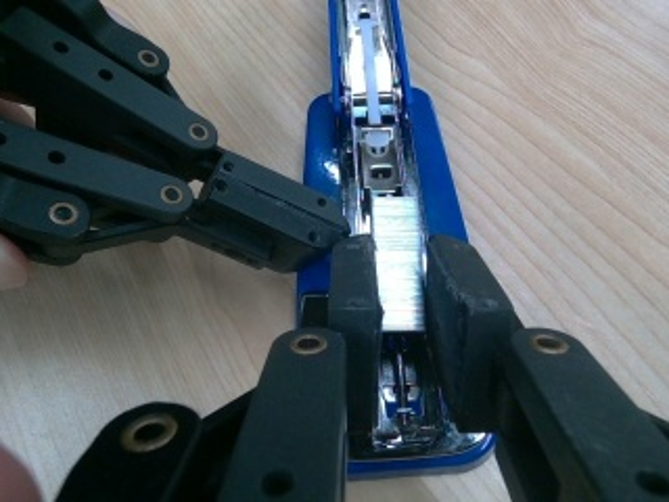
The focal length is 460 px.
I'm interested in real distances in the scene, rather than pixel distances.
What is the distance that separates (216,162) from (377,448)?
0.274ft

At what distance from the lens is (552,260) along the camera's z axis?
0.483 feet

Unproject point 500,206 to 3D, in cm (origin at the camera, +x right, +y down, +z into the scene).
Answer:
(6.0, -1.6, 15.8)

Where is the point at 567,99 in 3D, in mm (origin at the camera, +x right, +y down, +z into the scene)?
(94, -61, 176)

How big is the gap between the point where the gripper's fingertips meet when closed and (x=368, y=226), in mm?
17

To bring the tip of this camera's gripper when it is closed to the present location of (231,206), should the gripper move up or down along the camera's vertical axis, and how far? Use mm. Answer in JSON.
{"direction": "up", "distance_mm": 20}

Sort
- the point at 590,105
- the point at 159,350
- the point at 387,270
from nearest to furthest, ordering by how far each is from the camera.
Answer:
the point at 387,270 < the point at 159,350 < the point at 590,105

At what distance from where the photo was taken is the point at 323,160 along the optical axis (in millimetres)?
160

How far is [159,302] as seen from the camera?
156 millimetres

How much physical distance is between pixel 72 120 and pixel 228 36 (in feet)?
0.372

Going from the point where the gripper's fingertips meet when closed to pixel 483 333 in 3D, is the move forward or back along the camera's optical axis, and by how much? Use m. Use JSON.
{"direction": "back", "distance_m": 0.040}

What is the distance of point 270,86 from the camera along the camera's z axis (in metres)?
0.194

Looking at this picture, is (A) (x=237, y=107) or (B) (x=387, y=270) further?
(A) (x=237, y=107)

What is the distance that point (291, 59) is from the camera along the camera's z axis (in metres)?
0.200

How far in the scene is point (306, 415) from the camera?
0.057 m

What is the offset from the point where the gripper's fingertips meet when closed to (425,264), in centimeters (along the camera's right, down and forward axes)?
(0.3, -0.6, -1.7)

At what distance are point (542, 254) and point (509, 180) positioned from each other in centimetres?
3.1

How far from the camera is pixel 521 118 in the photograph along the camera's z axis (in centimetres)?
17.4

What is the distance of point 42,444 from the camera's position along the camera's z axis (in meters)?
0.140

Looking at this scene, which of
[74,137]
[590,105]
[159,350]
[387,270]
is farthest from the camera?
[590,105]

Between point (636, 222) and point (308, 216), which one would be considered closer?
point (308, 216)

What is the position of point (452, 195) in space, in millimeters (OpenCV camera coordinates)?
(40, -19, 151)

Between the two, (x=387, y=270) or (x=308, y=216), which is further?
(x=308, y=216)

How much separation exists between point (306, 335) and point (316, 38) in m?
0.171

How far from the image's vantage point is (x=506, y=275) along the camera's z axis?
0.482 ft

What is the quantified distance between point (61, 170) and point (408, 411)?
90mm

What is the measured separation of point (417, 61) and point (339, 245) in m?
0.130
